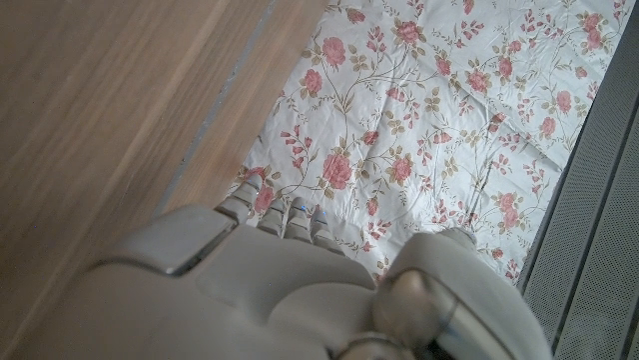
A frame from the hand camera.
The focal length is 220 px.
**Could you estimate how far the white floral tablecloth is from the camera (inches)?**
Close to 23.4 inches.

